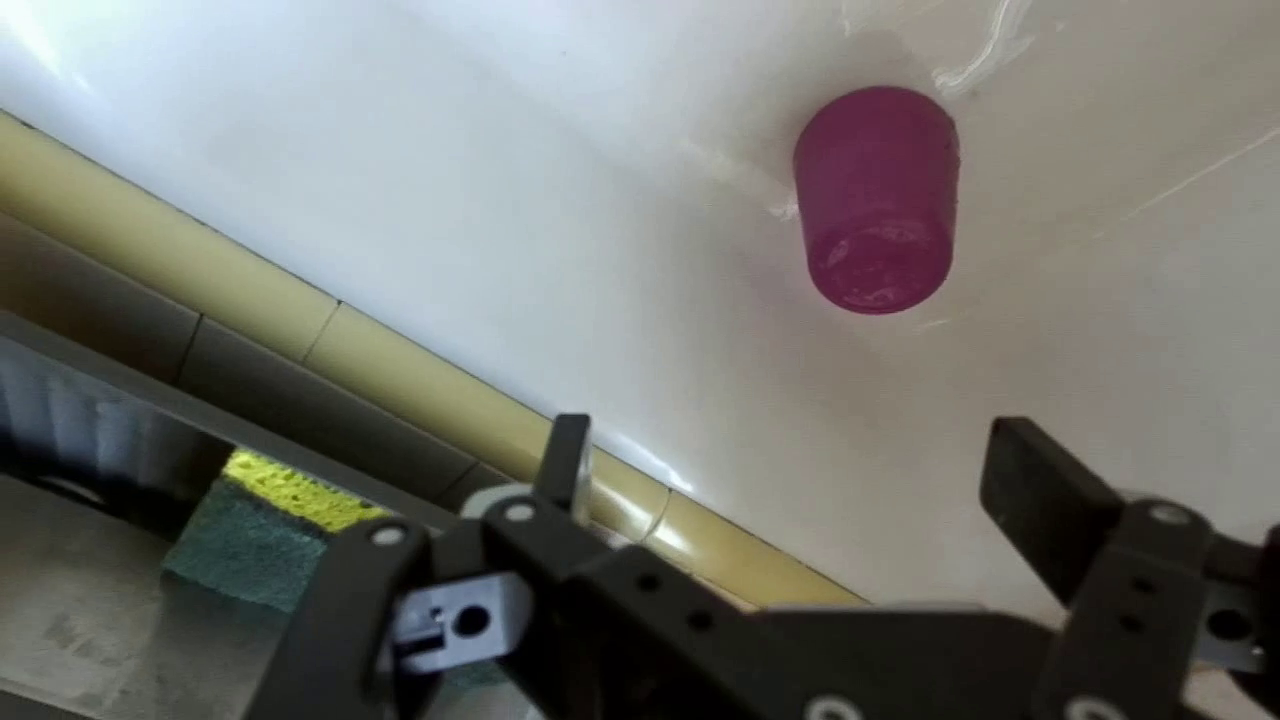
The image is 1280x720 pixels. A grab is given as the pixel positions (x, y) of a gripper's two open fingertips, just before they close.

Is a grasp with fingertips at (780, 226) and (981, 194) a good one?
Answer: Yes

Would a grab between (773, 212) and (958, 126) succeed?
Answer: No

